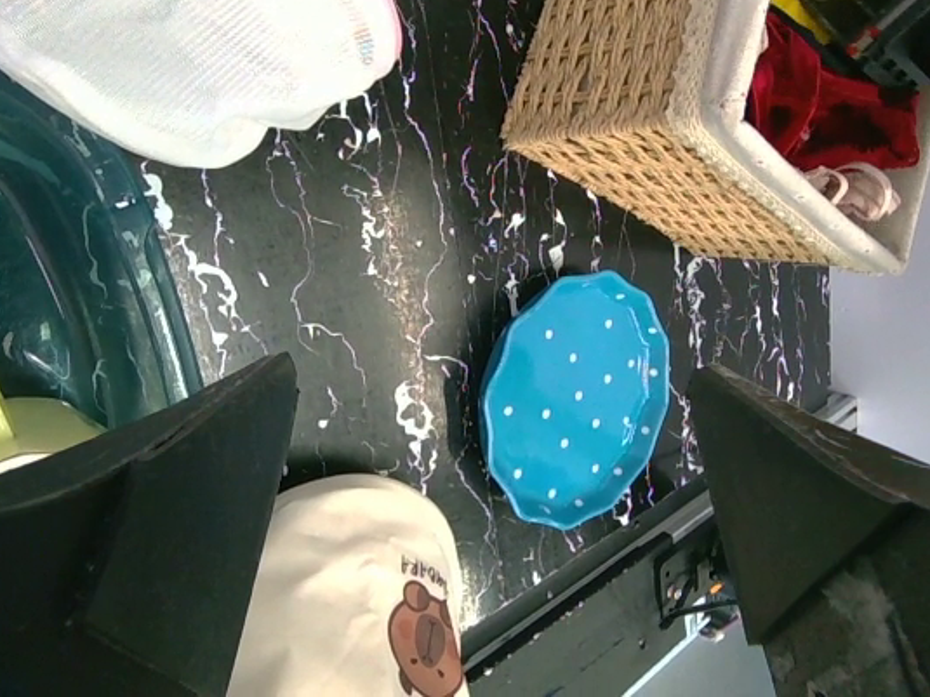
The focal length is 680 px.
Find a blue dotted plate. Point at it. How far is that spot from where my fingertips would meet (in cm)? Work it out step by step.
Where the fingertips would meet: at (496, 374), depth ≈ 14.9 cm
Blue dotted plate: at (577, 376), depth ≈ 52.8 cm
Forward = object depth − fingertip depth = 52.8 − 14.9 = 37.9 cm
Right of the fingertips ≈ 5.9 cm
Down from the fingertips ≈ 5.1 cm
Distance = √(forward² + right² + down²) = √(37.9² + 5.9² + 5.1²) = 38.7 cm
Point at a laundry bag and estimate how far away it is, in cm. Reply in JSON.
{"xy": [195, 6], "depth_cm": 24.9}
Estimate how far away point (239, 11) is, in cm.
25.9
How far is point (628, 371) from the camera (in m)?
0.564
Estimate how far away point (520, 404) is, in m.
0.493
